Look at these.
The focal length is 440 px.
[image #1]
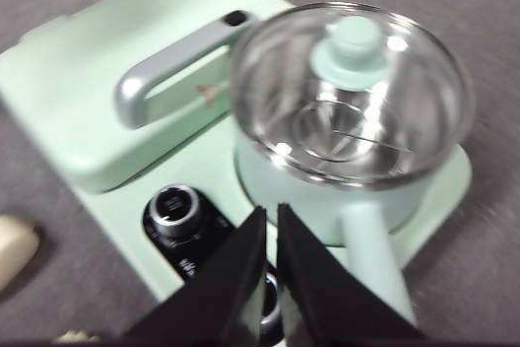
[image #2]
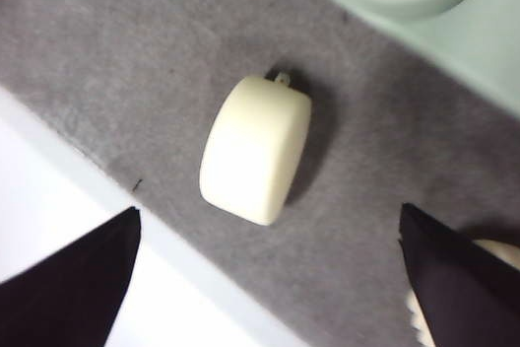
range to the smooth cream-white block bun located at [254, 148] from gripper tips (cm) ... 6.0
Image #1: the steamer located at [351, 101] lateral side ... right
